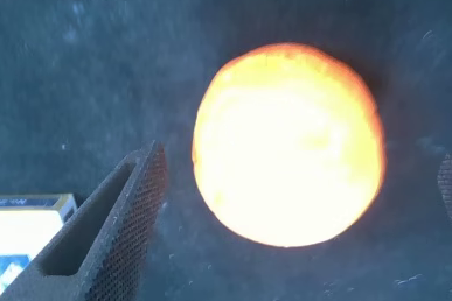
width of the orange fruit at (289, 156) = 64 millimetres
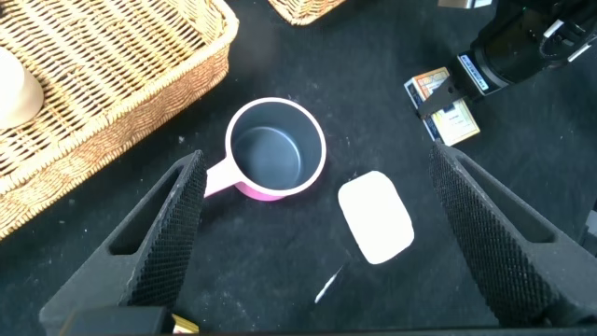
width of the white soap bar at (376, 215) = 60 millimetres
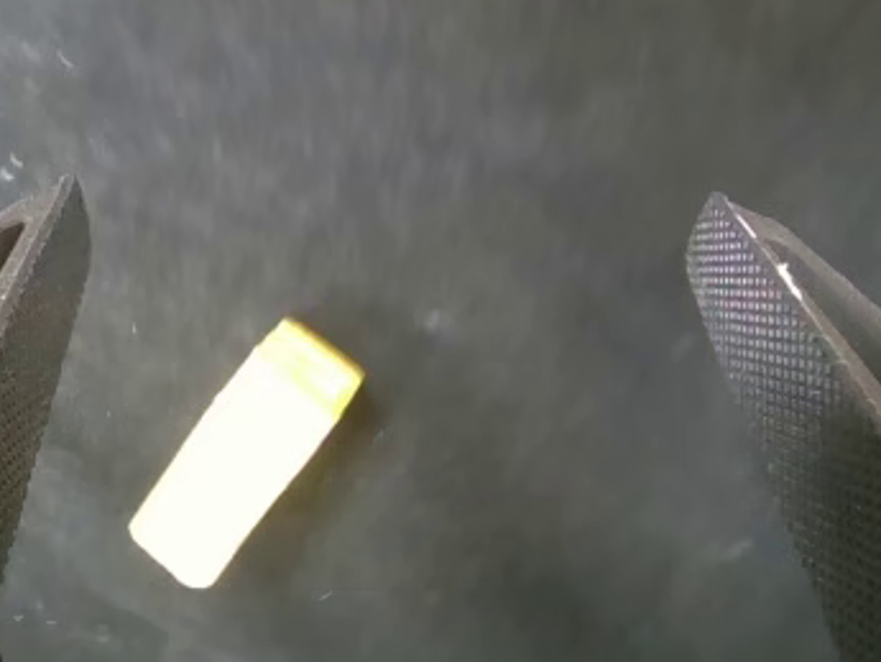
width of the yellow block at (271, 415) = 27 millimetres
